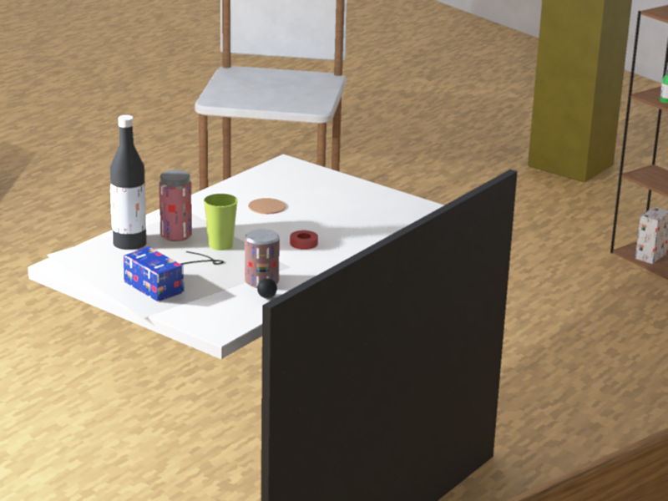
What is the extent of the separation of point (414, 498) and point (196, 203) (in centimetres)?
87.1

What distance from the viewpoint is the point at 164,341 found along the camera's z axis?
4387 millimetres

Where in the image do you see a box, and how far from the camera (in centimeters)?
(153, 274), 318.5 centimeters

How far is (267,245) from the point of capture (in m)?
3.228

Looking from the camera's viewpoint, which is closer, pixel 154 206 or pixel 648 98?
pixel 648 98

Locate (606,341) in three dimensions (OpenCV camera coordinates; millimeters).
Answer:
(793, 264, 4459)

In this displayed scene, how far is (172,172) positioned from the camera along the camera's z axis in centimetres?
345.1

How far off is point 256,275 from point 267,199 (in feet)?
1.555

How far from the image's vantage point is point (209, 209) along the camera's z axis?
3392mm

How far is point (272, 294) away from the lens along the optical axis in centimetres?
321.4

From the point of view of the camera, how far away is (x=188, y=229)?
3.472 m

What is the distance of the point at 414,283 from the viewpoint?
3.315 meters

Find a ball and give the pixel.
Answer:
[266,288]

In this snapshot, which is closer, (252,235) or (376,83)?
(252,235)

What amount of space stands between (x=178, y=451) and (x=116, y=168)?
0.864 m

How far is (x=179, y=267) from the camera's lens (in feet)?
10.540

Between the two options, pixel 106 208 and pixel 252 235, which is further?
pixel 106 208

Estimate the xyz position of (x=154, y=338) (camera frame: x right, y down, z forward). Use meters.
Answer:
(-0.516, 0.253, 4.399)

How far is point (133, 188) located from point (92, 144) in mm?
2435
